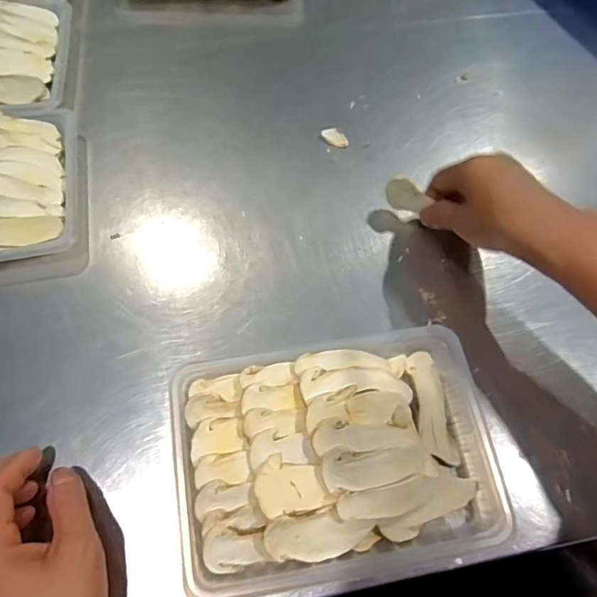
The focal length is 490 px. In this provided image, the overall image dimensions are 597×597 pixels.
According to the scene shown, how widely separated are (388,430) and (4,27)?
0.507 m

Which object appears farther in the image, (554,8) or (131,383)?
(554,8)

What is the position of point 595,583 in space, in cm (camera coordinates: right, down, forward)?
(22.7, 21.7, 39.6)

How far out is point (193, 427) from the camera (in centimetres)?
32.9

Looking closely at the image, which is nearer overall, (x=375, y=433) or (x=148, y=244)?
(x=375, y=433)

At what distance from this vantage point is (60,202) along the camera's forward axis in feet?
1.300

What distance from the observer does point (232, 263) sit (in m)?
0.403

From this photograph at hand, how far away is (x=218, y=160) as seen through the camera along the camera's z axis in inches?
17.42

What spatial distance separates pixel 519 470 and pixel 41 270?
1.283 feet

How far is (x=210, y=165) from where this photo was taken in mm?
439

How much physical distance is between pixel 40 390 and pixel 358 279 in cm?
25.6

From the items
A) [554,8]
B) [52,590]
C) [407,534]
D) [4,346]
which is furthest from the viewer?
[554,8]

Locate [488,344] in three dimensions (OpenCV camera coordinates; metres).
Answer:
(0.148, 0.035, 0.390)

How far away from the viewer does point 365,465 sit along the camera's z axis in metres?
0.323

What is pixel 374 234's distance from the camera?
0.420 metres

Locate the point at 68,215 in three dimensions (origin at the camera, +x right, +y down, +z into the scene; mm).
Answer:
(-189, -69, 392)

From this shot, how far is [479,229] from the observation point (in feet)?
1.159

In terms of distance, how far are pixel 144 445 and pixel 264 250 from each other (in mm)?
177

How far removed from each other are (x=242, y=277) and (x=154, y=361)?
0.095 meters

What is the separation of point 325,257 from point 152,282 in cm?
14.3

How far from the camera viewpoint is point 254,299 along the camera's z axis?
0.391 m

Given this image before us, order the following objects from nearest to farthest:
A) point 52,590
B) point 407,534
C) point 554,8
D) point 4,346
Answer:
point 52,590 → point 407,534 → point 4,346 → point 554,8
